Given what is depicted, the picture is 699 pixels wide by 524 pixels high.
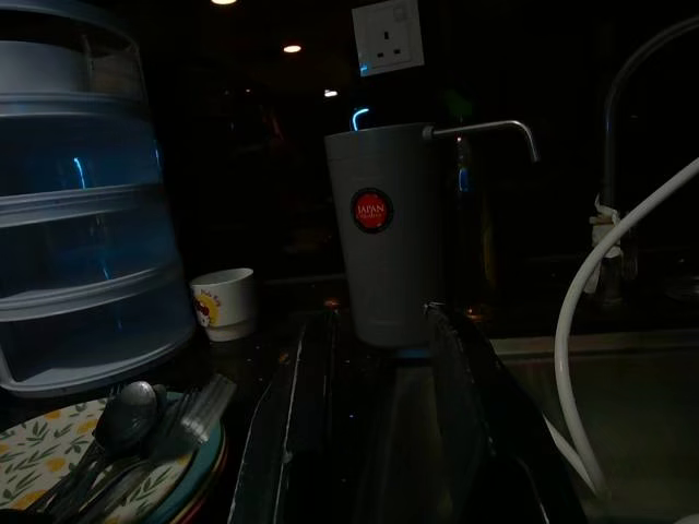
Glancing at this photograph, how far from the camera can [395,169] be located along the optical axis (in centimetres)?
44.5

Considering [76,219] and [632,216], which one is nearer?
[632,216]

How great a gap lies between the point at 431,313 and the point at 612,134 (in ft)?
1.479

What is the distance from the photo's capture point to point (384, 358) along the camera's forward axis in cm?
49.1

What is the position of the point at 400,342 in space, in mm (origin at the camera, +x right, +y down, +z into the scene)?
(60, 105, 482)

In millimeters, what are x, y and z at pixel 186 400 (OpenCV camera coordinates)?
(-127, 123, 347)

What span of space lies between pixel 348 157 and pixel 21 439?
371 mm

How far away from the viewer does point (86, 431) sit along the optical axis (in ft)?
1.117

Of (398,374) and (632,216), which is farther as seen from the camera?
(398,374)

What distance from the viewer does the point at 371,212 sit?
0.456m

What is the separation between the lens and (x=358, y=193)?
0.458m

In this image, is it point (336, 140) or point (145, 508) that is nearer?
point (145, 508)

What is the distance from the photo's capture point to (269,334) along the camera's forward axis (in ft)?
1.911

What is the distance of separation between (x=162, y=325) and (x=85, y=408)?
191 mm

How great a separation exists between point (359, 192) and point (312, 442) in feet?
1.320

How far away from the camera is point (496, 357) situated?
0.083 meters

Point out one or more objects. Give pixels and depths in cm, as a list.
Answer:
- white hose (565,329): 27.6 cm

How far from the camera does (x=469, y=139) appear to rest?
488 millimetres
